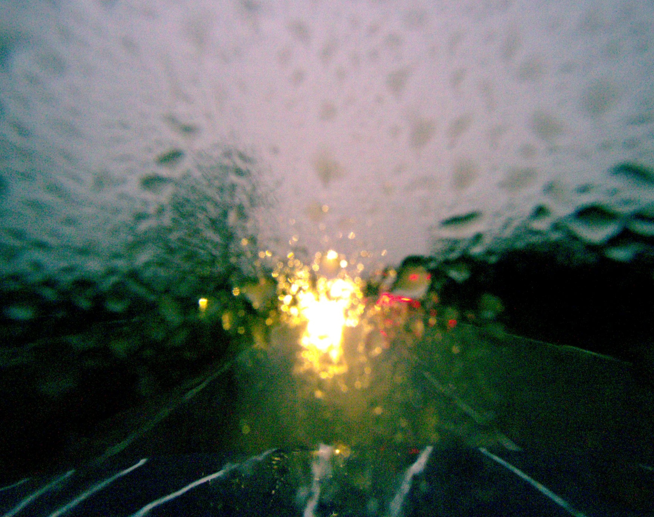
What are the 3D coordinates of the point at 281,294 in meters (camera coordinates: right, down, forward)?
(-5.57, 4.51, 36.80)

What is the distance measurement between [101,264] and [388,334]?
9.91 metres

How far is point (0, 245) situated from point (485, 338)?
484 inches

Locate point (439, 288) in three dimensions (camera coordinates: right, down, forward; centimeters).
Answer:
(1079, 292, 2902)

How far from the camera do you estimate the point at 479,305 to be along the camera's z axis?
18.9 metres

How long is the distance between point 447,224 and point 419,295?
28.8 feet

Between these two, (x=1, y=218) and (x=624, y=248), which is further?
(x=624, y=248)

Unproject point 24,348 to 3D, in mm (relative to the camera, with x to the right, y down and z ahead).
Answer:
(-16479, 4931, 16230)

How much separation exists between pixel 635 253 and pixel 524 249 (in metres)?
6.42

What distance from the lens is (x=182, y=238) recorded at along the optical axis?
51.2ft

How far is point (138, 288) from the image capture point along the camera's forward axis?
1021 centimetres

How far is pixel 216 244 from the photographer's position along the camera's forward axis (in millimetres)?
19102

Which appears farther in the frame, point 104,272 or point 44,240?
point 104,272

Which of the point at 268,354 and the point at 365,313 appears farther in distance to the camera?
the point at 365,313

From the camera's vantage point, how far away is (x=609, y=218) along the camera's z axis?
11.7 metres

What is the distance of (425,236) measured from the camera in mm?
28863

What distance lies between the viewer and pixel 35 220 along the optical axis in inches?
278

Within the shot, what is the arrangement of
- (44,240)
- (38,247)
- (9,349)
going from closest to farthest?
1. (38,247)
2. (44,240)
3. (9,349)

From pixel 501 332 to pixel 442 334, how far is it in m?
2.12

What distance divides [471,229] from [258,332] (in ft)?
94.0

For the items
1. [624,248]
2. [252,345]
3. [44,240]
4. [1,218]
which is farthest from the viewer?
[624,248]

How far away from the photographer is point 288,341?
10.2 metres

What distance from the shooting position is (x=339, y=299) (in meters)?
25.8
